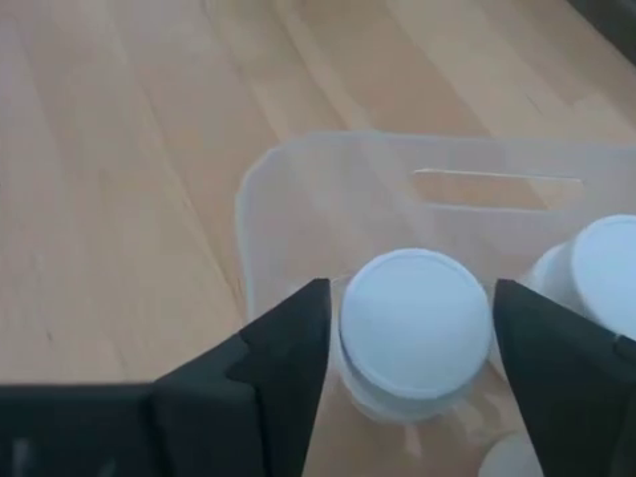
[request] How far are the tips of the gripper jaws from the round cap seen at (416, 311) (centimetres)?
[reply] 1.0
